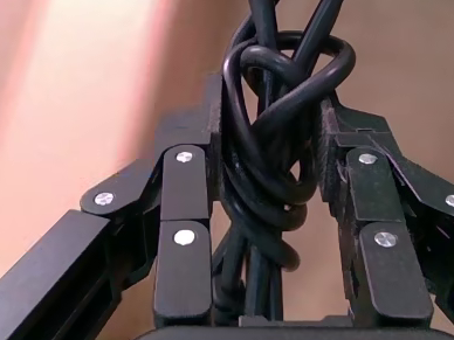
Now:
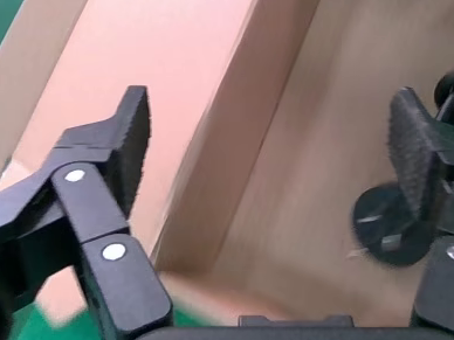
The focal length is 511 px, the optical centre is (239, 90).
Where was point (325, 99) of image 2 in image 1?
hidden
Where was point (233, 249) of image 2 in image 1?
hidden
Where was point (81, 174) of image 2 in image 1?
on the gripper
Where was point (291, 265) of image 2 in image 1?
out of view
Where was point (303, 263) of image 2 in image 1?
hidden
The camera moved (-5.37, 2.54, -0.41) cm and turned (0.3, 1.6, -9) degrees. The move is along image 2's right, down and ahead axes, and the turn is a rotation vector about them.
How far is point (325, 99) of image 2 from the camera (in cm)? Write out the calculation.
Match in image 1: hidden, so can't triangulate
Depth by eye ≈ 26.4 cm
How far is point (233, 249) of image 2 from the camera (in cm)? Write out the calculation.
Match in image 1: hidden, so can't triangulate
Depth by eye ≈ 26.2 cm
